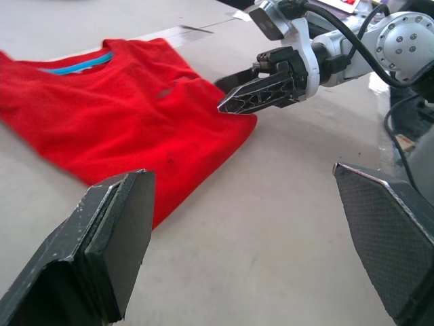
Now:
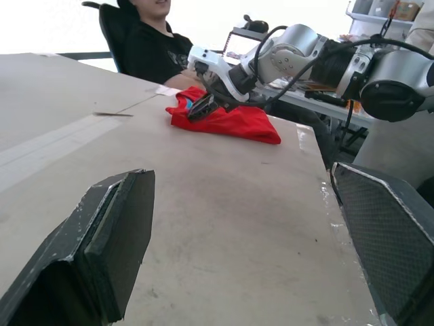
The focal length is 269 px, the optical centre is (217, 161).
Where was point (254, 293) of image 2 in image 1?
[297, 170]
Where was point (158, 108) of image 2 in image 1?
[235, 30]
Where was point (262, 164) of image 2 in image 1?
[326, 91]
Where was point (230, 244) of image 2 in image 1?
[284, 138]
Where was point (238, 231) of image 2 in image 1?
[292, 132]
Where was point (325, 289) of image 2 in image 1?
hidden
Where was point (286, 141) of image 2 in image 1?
hidden
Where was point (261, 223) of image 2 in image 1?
[314, 131]
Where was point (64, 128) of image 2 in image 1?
[156, 34]
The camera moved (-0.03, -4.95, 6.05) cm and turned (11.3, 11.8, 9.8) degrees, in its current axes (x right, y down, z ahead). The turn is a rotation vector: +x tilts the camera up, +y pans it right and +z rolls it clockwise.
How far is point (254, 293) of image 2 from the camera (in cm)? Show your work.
Same point in image 1: (297, 170)
Lens distortion: small
With the camera's turn undone = (297, 170) rotated by (-11.3, -11.8, -9.8) degrees = (245, 214)
Parallax in y = 214 - 293 = -79 px
Pixels from centre = 214 - 161 = 53 px
Depth = (focal length · move down - pixels from centre · move ahead) / parallax = (269 · (-4.95) - 53 · 6.05) / (-79) = (-1331.55 - 320.65) / (-79) = -1652.2 / (-79) = 20.9 cm
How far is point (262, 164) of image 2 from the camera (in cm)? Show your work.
Same point in image 1: (326, 91)
Lens distortion: small
With the camera's turn undone = (326, 91) rotated by (-11.3, -11.8, -9.8) degrees = (255, 136)
Parallax in y = 136 - 164 = -28 px
Pixels from centre = 136 - 161 = -25 px
Depth = (focal length · move down - pixels from centre · move ahead) / parallax = (269 · (-4.95) - (-25) · 6.05) / (-28) = (-1331.55 - (-151.25)) / (-28) = -1180.3 / (-28) = 42.2 cm
